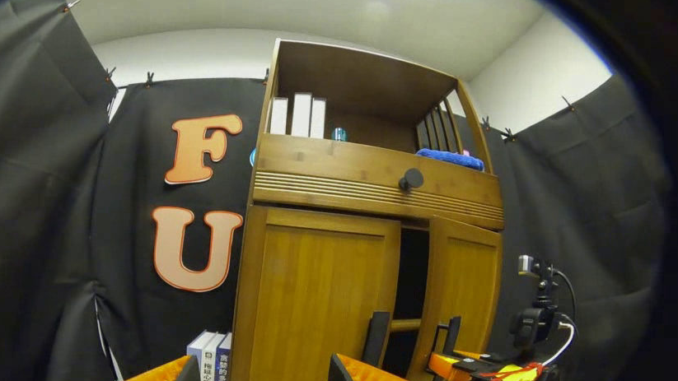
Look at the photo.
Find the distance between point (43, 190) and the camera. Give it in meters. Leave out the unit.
0.373

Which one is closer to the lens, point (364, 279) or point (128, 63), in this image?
point (364, 279)

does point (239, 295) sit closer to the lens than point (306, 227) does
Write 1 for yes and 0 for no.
1

